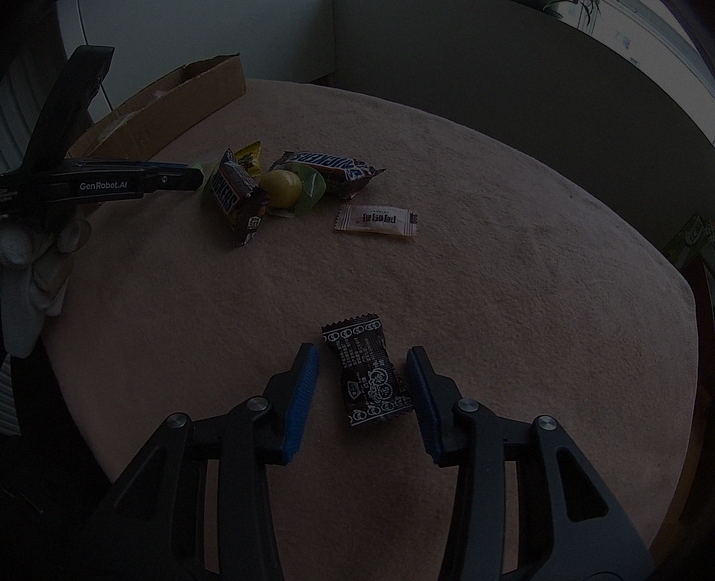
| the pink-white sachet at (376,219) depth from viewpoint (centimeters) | 16.3 |
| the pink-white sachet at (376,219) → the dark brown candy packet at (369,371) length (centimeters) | 9.1 |
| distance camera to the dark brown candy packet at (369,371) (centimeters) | 11.2 |
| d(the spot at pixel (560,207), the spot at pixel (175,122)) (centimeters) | 40.9 |
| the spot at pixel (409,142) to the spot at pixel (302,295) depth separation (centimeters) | 7.2 |
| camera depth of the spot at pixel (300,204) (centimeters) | 16.9 |
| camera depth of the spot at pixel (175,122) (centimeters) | 23.0 |
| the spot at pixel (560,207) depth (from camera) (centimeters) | 18.1 |
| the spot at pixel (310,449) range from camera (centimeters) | 10.3 |
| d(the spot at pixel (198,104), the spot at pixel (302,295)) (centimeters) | 29.7 |
